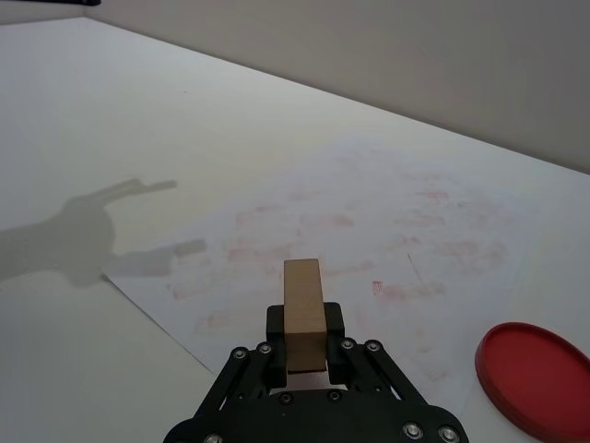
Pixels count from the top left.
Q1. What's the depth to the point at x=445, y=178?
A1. Around 35.5 cm.

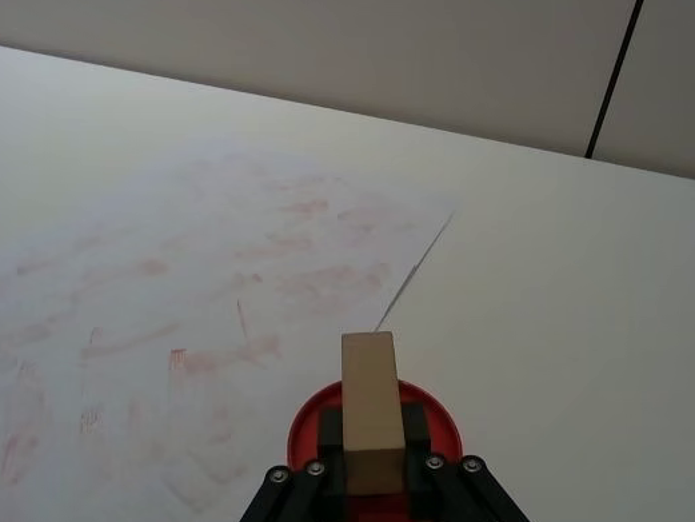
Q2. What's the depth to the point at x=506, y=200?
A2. Around 34.2 cm.

